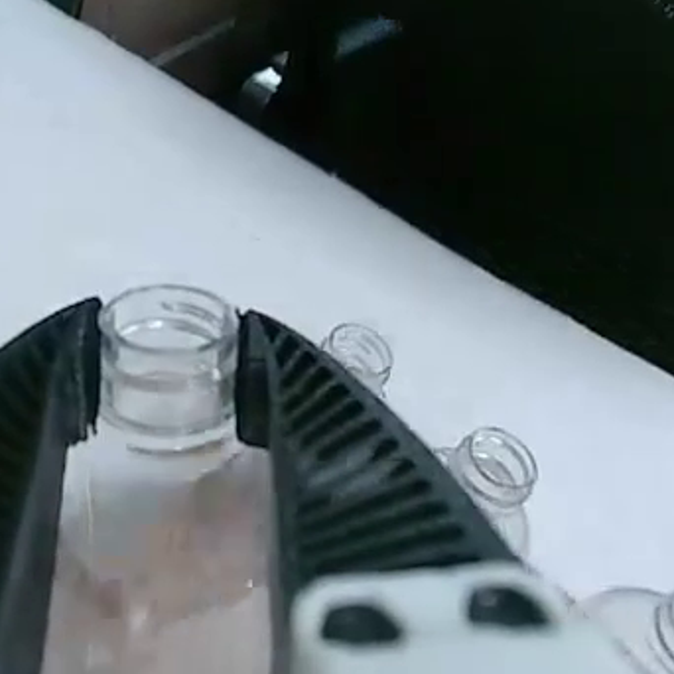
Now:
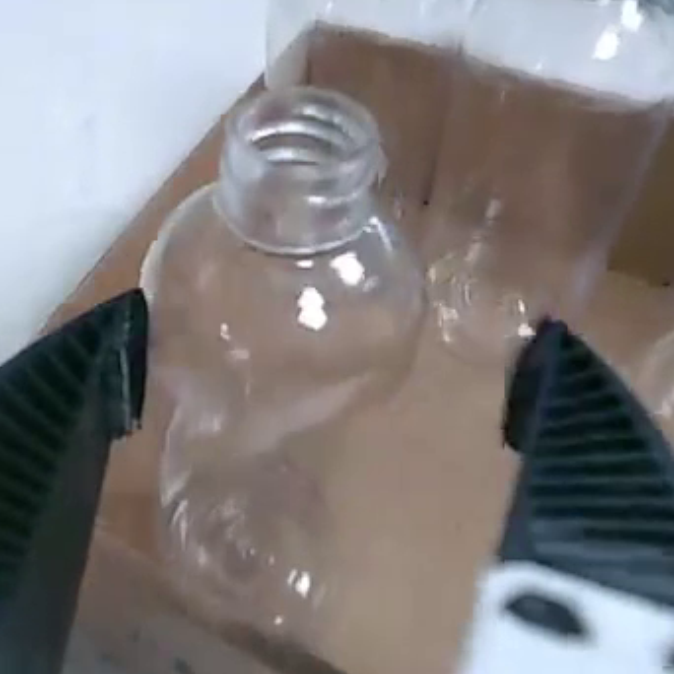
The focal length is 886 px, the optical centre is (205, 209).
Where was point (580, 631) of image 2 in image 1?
on the gripper
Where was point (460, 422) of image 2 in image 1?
out of view
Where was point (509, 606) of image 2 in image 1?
on the gripper
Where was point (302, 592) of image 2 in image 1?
out of view
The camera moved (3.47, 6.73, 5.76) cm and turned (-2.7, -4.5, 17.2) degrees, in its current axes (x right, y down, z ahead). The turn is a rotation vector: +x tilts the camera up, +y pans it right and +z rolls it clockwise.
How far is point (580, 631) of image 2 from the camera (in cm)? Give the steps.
Match in image 1: it moves with the camera, so can't triangulate
Estimated depth ≈ 7.3 cm
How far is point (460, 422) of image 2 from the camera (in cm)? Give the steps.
Match in image 1: out of view, so can't triangulate
Estimated depth ≈ 21.7 cm
